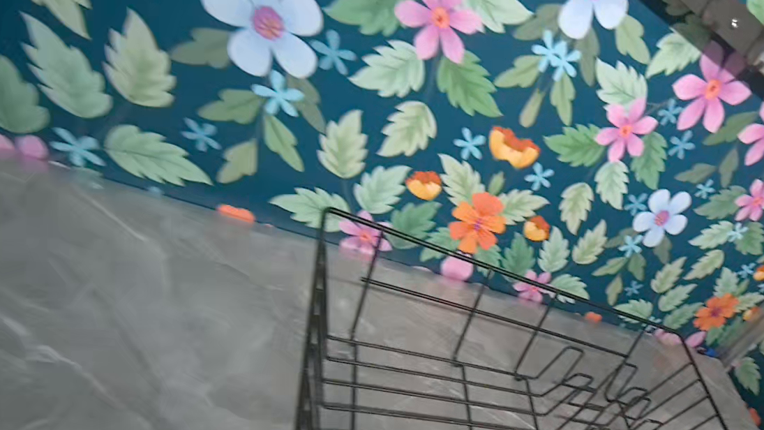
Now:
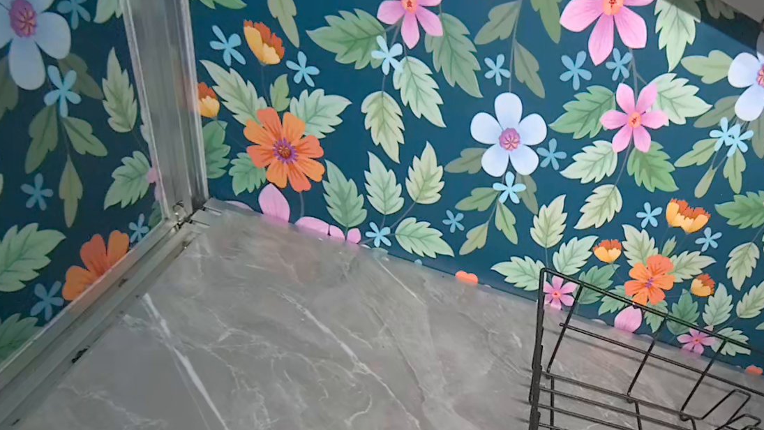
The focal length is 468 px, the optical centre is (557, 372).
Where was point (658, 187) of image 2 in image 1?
[478, 110]
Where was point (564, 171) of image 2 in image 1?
[354, 77]
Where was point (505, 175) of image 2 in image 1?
[270, 75]
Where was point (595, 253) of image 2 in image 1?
[409, 187]
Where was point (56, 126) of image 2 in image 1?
out of view
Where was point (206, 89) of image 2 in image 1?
out of view
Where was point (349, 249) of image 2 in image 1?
[25, 168]
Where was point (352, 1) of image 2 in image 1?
out of view
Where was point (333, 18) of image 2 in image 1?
out of view
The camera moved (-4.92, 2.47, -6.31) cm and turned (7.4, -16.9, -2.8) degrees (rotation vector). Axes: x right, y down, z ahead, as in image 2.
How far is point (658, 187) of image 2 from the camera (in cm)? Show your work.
Match in image 1: (478, 110)
Lens distortion: small, but non-square pixels can throw off triangulation
Depth by eye: about 60.4 cm
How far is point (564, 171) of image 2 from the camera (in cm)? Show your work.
Match in image 1: (354, 77)
Lens distortion: small, but non-square pixels can throw off triangulation
Depth by eye: about 58.7 cm
